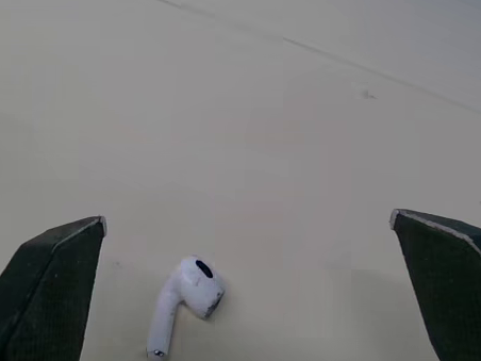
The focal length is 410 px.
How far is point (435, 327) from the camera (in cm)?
8.2
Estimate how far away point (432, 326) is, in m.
0.084
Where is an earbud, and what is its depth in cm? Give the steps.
Pixel: (195, 285)
Endpoints: (147, 351), (210, 269)
Apparent span = sqrt((210 - 147)^2 + (351 - 269)^2) = 103 px
True span ≈ 3.1 cm
Depth = focal length * true span / apparent span = 410 * 3.1 / 103 = 12.3 cm
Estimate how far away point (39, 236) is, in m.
0.081
